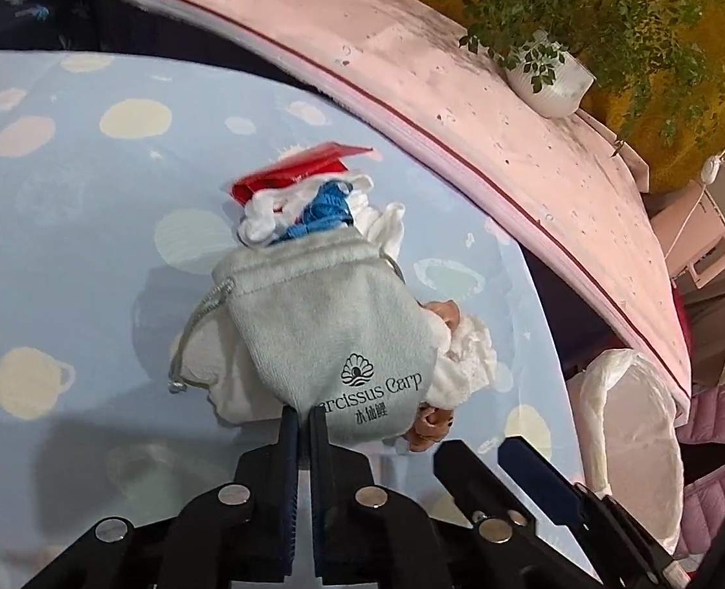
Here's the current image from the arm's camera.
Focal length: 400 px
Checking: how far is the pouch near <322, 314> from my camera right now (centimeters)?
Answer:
14.4 centimeters from the camera.
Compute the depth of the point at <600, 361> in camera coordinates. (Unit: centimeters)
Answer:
It's 34.5 centimeters away.
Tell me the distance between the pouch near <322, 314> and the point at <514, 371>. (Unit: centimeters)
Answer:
Estimated: 19.5 centimeters.
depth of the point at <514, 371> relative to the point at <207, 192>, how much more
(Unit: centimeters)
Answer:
By about 5.6 centimeters.
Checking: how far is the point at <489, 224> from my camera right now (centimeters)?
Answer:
It's 37.1 centimeters away.
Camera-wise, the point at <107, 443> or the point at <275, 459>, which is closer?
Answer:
Closer: the point at <275, 459>
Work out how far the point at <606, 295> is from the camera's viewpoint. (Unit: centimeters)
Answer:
Estimated at 39.0 centimeters.
